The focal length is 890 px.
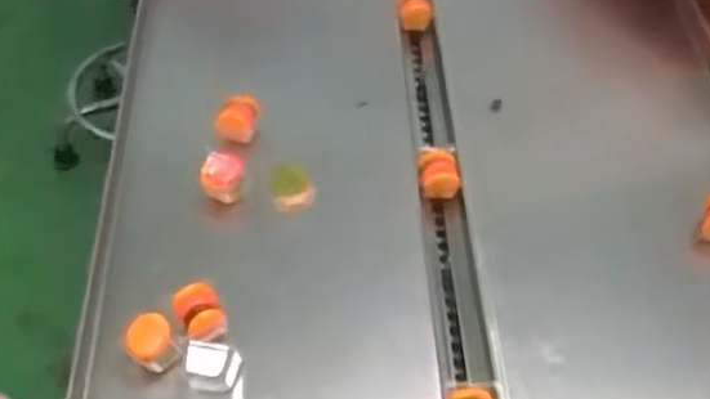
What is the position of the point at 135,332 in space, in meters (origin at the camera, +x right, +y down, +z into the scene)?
(-0.139, 0.085, 0.558)

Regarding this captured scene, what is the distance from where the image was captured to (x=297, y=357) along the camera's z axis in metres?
0.601

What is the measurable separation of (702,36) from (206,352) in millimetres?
515

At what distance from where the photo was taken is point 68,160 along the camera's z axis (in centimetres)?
166.4

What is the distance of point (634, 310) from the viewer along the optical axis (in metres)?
1.095

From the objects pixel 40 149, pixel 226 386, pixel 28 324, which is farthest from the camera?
pixel 40 149

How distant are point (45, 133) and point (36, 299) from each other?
0.388 m

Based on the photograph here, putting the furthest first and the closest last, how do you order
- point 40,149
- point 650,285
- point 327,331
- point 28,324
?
point 40,149
point 28,324
point 650,285
point 327,331

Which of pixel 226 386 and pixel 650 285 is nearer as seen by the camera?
pixel 226 386

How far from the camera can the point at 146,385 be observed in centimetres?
57.4

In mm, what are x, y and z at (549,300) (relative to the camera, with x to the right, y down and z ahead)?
(247, 129, 1144)

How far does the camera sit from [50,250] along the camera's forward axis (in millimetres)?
1618

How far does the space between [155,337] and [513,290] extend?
687mm

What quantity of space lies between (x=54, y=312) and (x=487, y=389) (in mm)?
1147

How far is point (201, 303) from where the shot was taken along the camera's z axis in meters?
0.577

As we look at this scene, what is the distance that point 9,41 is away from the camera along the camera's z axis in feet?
6.171

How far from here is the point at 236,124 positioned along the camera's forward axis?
68.7 centimetres

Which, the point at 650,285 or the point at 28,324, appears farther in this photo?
the point at 28,324

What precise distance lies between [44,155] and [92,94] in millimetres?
159

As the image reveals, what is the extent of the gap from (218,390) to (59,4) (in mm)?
1582

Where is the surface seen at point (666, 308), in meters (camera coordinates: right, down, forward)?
(0.369, 0.129, 1.074)

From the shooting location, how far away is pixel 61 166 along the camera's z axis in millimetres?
1664

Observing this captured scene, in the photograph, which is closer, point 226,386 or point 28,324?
point 226,386
